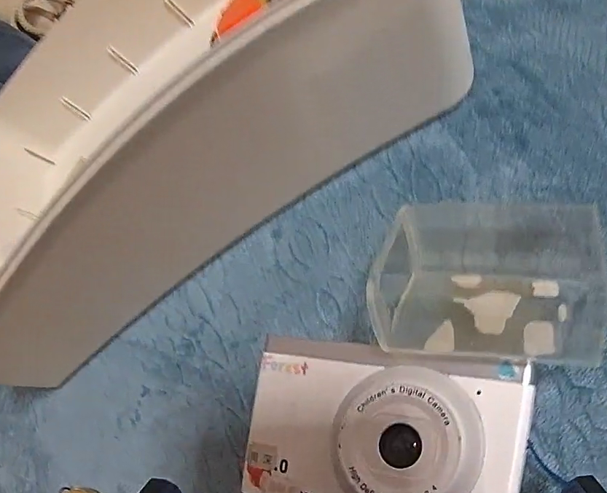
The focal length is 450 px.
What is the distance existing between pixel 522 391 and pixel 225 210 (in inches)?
4.93

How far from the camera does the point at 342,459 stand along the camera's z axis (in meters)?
0.11

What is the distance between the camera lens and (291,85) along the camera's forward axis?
0.13m

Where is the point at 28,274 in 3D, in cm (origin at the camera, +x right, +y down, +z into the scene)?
(-10.8, 0.4, 15.3)

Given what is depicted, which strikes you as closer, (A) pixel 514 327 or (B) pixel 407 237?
(A) pixel 514 327

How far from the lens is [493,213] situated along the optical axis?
0.467 feet

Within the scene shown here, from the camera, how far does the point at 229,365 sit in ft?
0.58

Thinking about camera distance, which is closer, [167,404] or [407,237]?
[407,237]

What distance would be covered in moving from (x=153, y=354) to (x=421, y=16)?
7.08 inches

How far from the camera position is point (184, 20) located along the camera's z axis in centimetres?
31.6

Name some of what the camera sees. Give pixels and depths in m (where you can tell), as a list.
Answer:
- clear plastic box [495, 289]
- white bin [221, 129]: 0.138 m

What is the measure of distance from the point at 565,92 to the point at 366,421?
14.2cm

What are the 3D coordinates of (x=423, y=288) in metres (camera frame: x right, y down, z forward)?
(0.039, 0.013, 0.145)

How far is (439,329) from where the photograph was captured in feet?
0.44

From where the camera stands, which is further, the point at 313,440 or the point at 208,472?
the point at 208,472

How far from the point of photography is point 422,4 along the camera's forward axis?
0.384 feet

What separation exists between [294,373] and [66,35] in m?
0.32

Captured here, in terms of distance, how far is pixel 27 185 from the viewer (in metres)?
0.34
